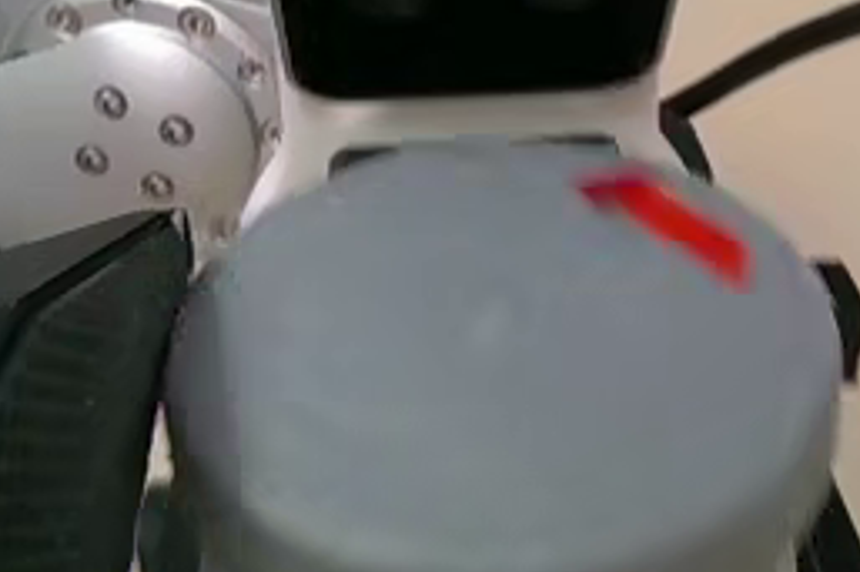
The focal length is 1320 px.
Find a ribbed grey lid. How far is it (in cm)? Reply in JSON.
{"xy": [506, 393], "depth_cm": 7.8}
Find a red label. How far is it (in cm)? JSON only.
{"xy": [654, 209], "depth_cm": 9.7}
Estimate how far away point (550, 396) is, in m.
0.08
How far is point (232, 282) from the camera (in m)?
0.09
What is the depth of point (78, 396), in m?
0.07
